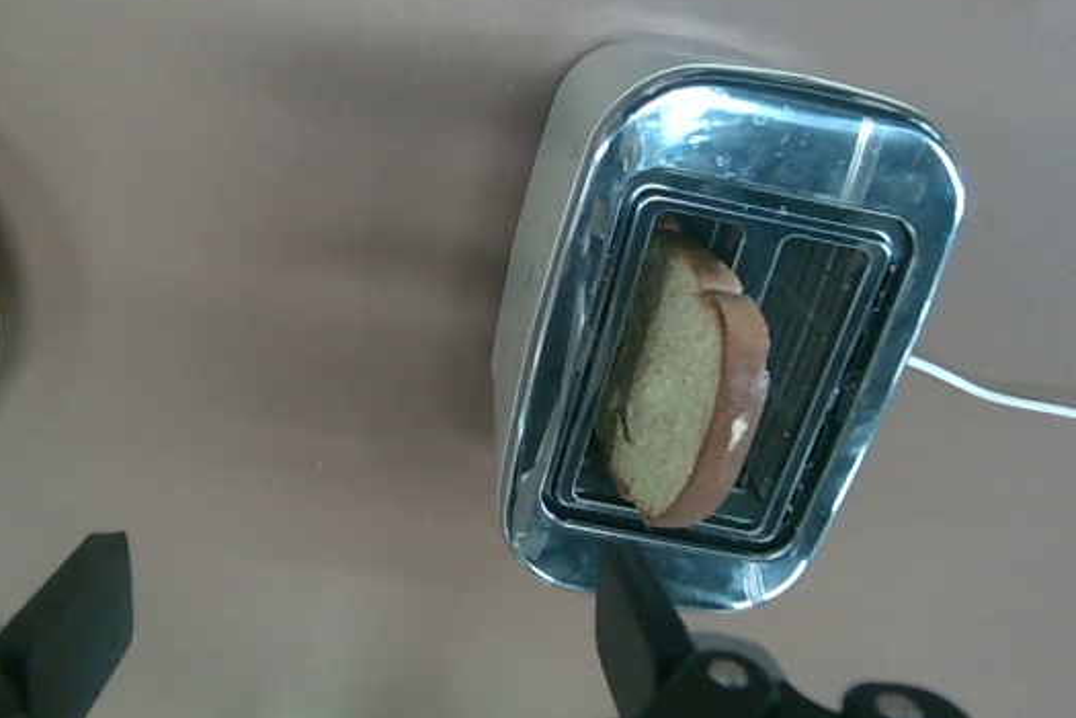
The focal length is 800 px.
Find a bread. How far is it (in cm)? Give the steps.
Pixel: (687, 382)
Endpoints: (647, 521), (722, 263)
Span in the image = √((722 - 647)² + (521 - 263)²) = 269 px
Actual span ≈ 10.8 cm
Depth = focal length · actual span / span in the image = 800 · 10.8 / 269 = 32.1 cm
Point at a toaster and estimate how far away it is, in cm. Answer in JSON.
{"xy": [814, 183], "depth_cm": 30.6}
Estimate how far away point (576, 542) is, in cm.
36.9
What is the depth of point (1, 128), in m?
0.51
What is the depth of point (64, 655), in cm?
12.2
